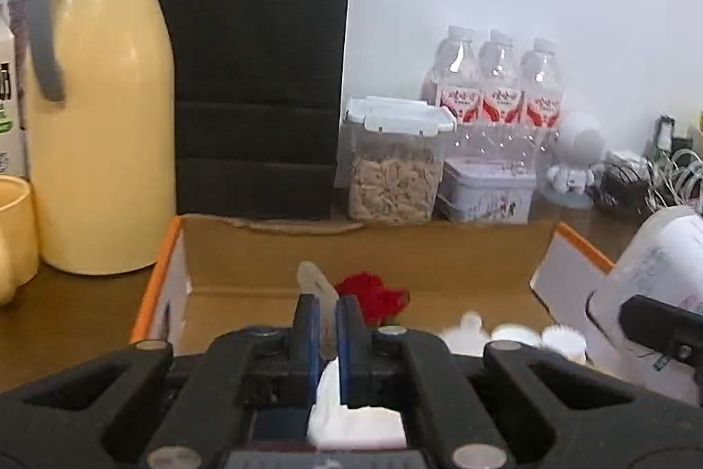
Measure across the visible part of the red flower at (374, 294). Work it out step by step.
Actual size ≈ 4.6 cm
Opposite edges: (355, 274), (397, 318)
Size in pixels = sqrt((397 - 355)^2 + (318 - 274)^2) = 61 px
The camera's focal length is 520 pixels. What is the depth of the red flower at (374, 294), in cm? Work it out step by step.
Depth = focal length * actual size / size in pixels = 520 * 4.6 / 61 = 39.2 cm
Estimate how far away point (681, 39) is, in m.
0.694
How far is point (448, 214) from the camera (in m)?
0.608
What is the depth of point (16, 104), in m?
0.465
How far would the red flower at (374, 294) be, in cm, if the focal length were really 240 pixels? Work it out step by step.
Depth = focal length * actual size / size in pixels = 240 * 4.6 / 61 = 18.1 cm
